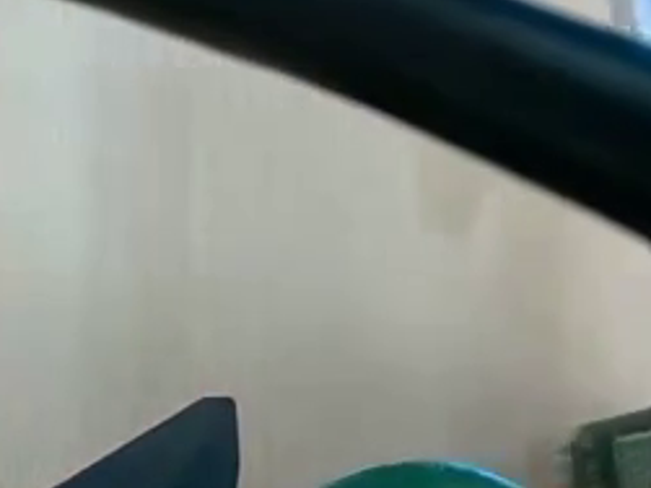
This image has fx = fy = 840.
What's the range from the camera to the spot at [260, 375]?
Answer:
Maybe 20.4 cm.
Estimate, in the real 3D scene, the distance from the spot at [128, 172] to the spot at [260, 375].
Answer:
About 6.0 cm apart.
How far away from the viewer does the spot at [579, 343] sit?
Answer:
22.2 cm.
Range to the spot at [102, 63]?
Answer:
Looks like 22.0 cm.
